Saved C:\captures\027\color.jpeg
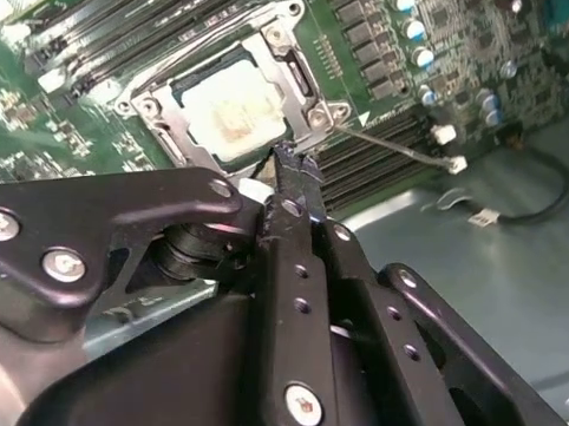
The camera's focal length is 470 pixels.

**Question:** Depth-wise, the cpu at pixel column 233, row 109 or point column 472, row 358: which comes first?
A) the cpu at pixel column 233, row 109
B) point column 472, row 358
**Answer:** B

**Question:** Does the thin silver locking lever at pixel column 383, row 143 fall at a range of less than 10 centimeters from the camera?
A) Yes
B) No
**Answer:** B

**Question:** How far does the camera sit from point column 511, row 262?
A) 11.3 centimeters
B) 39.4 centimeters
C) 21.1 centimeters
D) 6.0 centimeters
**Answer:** C

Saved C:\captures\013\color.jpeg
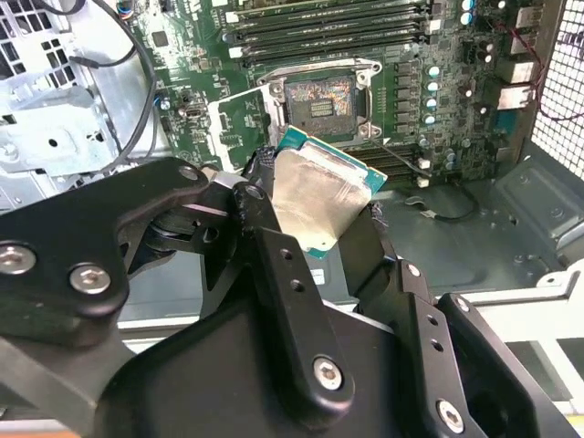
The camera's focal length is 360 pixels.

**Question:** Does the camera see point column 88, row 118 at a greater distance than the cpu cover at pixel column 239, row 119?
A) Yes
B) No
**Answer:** B

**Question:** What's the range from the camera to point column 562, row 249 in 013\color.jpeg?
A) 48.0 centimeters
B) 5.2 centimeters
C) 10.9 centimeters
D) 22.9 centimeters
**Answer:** D

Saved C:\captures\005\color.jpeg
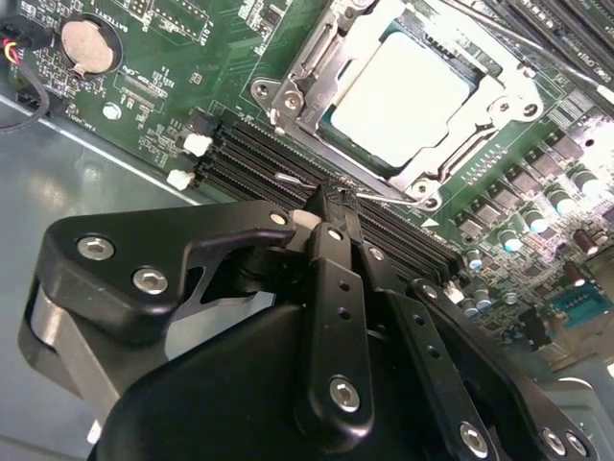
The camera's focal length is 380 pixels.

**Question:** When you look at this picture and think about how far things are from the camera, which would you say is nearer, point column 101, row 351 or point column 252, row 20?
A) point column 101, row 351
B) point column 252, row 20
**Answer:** A

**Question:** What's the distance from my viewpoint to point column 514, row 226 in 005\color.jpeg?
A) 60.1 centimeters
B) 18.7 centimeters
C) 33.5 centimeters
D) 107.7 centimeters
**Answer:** B

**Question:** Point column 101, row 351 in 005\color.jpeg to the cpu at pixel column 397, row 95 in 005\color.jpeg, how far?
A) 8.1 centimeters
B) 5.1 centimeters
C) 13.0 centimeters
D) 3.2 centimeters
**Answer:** C

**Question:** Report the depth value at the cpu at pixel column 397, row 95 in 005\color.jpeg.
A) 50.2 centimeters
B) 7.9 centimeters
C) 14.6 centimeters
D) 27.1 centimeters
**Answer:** C

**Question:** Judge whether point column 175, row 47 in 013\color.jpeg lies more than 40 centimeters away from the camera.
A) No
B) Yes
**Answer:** A

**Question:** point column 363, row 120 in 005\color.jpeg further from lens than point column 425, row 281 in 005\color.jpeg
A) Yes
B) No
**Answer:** A

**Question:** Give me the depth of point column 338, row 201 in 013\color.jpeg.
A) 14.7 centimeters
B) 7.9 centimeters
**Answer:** A

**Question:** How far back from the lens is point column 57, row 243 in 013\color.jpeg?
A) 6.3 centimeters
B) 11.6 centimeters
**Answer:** A

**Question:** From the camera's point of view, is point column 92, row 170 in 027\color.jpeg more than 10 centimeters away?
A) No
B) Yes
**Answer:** B

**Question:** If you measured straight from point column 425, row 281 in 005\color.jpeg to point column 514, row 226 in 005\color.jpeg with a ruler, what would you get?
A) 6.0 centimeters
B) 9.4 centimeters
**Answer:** B

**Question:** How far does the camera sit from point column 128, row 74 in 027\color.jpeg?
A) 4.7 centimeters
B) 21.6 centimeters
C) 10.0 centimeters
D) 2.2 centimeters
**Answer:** B

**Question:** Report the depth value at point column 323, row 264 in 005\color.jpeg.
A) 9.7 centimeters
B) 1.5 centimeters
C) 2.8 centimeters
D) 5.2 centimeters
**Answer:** A

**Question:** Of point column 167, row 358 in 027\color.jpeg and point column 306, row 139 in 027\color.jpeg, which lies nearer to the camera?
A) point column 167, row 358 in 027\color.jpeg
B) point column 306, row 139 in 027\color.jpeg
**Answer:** A

